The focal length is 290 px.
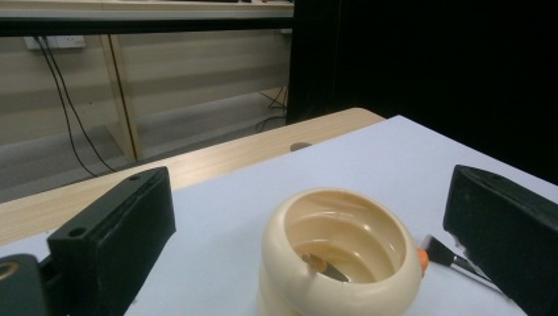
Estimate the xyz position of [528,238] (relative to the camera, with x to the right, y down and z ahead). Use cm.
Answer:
(5.8, 1.9, 6.6)

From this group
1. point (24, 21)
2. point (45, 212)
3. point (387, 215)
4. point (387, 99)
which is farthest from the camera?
point (387, 99)

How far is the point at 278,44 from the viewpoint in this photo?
1743 mm

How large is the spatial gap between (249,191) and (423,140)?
0.345 m

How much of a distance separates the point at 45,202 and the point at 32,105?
1.047 meters

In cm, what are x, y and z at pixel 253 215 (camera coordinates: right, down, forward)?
(-2.9, 6.4, 32.0)

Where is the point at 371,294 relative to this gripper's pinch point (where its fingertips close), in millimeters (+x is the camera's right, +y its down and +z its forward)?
(38, 63, 33)

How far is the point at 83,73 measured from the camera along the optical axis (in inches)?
45.37

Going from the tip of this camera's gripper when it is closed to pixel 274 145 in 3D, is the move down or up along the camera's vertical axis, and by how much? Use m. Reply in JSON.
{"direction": "up", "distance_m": 0.030}

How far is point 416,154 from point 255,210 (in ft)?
0.968

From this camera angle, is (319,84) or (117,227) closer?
(117,227)

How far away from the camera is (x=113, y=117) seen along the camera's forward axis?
131.8 cm

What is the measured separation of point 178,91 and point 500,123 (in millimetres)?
1361

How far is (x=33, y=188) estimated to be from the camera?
49.32 inches

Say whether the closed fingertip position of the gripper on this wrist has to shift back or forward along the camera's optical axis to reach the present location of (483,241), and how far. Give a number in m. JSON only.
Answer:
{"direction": "back", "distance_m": 0.036}

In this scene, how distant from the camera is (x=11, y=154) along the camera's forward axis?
1.423 m

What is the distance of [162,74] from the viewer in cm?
137.5

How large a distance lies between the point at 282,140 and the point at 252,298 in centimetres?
31.1

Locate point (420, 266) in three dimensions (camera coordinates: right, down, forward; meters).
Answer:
(0.085, 0.065, 0.170)

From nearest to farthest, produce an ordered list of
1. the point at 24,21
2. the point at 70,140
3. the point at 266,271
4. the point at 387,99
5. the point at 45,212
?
the point at 266,271 < the point at 45,212 < the point at 24,21 < the point at 387,99 < the point at 70,140

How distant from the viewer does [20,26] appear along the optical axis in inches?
27.82

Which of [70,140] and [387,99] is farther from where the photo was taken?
[70,140]

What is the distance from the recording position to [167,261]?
0.260m

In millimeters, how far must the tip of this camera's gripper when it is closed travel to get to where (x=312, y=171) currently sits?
289

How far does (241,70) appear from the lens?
5.450 feet

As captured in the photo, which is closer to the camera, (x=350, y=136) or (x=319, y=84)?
(x=350, y=136)

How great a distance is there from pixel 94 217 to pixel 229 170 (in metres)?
0.357
